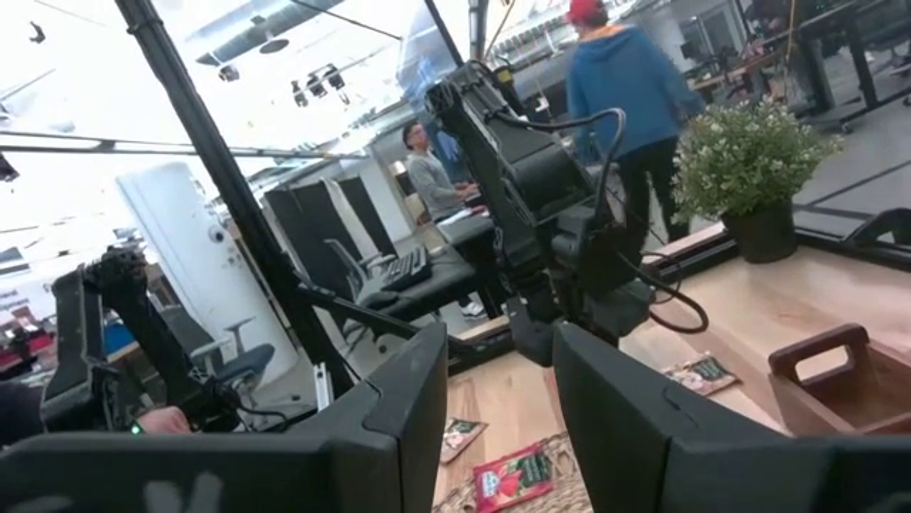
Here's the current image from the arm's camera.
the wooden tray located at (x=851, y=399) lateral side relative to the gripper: Right.
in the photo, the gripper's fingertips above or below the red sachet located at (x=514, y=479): Above.
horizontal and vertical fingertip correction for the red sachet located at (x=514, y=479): Right: 4.4 cm and down: 29.7 cm.
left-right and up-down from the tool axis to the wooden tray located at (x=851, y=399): Right: 28.7 cm and down: 16.6 cm.
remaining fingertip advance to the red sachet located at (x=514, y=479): 24.2 cm.
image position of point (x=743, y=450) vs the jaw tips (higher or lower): Lower.
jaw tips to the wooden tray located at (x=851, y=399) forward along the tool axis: 19.1 cm.
